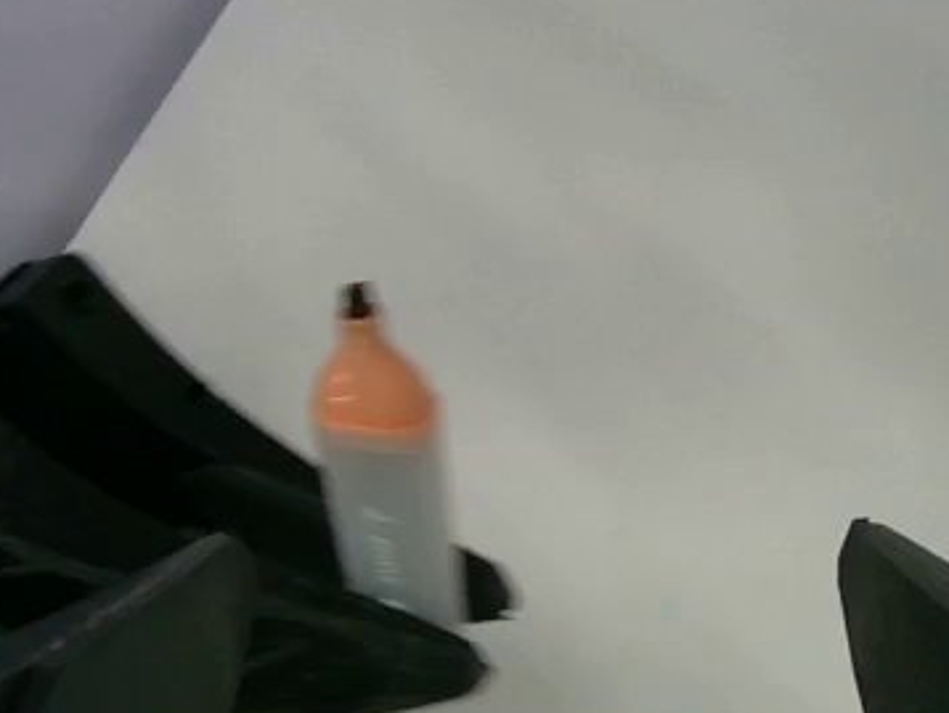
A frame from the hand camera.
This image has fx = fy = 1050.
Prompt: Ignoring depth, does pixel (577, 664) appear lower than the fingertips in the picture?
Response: yes

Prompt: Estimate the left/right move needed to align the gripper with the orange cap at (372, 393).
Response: left 3.2 cm

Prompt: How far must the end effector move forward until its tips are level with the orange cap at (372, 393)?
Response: 4.3 cm

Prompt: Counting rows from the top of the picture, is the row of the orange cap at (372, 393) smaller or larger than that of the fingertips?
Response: smaller

